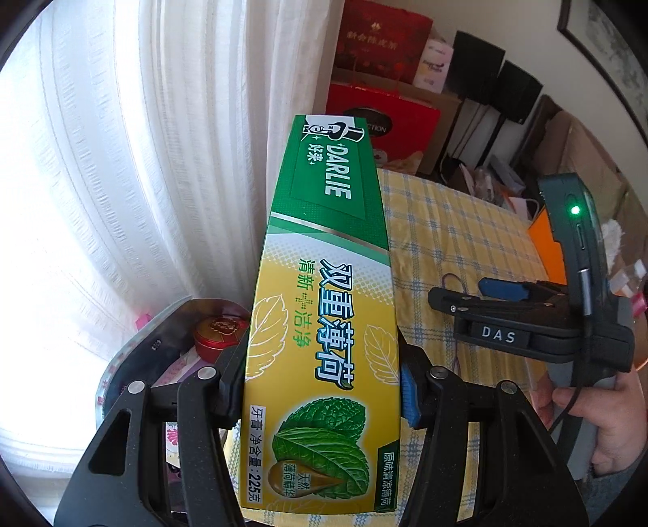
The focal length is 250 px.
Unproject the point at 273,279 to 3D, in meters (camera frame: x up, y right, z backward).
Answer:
(-0.007, -0.019, -0.096)

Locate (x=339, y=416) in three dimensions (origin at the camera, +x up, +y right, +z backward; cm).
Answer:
(-5.0, 0.6, -6.9)

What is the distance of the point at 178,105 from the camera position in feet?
0.612

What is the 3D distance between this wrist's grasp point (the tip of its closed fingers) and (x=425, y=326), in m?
0.108

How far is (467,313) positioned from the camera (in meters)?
0.132

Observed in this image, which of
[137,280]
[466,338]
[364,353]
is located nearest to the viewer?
[364,353]

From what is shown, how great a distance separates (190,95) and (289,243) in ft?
0.700

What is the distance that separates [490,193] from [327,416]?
77.5 cm

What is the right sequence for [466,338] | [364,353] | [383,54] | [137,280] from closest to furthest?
[364,353] < [466,338] < [137,280] < [383,54]

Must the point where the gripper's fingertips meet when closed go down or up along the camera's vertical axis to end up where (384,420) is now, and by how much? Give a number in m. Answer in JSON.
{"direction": "down", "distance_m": 0.018}

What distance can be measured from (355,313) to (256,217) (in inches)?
13.15

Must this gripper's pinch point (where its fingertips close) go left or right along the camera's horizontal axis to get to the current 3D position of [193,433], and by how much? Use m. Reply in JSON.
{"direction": "left", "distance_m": 0.033}

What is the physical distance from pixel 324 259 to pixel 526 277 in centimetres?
30.9

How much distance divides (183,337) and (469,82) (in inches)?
38.78

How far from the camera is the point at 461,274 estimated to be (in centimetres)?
23.2

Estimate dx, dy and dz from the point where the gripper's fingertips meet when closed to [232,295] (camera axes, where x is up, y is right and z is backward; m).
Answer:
(-0.038, -0.191, -0.379)

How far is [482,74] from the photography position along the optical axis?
1.551 ft

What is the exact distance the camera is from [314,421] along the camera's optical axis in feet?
0.223

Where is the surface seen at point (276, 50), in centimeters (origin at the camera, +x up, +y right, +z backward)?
(21.3, -4.5, -18.2)

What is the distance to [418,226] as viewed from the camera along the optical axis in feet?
0.875

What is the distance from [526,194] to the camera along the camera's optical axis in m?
0.718

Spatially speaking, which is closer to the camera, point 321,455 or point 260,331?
point 321,455

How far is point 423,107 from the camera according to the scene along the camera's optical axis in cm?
45.6

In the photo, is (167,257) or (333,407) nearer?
(333,407)

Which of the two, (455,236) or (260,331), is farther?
(455,236)

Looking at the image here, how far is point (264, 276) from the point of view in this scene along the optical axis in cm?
9.6

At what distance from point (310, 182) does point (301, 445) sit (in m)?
0.115
